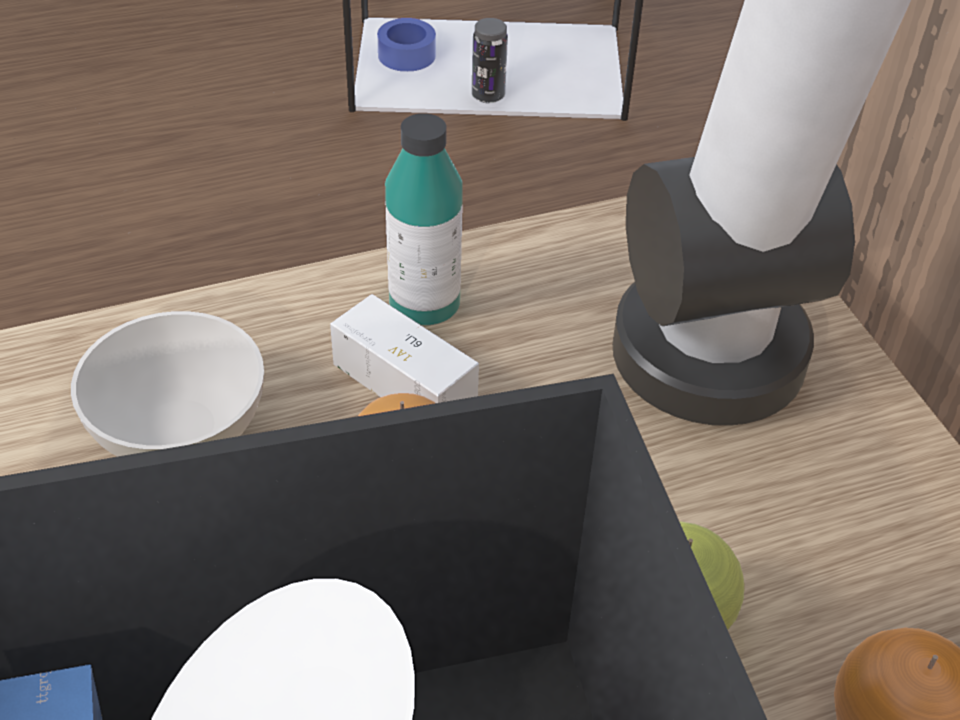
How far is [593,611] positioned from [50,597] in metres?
0.272

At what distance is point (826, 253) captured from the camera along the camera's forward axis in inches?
31.30

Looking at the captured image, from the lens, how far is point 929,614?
76.9cm

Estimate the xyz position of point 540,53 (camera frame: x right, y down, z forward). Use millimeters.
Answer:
(118, -596, 2486)

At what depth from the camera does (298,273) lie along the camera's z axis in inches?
38.02

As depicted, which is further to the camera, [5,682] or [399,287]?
[399,287]

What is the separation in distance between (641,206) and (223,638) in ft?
1.346

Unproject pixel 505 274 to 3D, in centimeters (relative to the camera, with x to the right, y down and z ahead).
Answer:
(1.9, -6.5, 97.1)

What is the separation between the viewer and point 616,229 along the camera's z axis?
1.012 metres

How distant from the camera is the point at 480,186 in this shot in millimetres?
2206

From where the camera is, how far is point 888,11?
24.85 inches

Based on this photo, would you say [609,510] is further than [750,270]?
No

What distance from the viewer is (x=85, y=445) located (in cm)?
84.3

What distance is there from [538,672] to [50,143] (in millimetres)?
1810

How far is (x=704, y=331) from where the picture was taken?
0.847 m

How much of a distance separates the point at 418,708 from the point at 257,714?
7.09 inches

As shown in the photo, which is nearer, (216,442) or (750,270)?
(216,442)
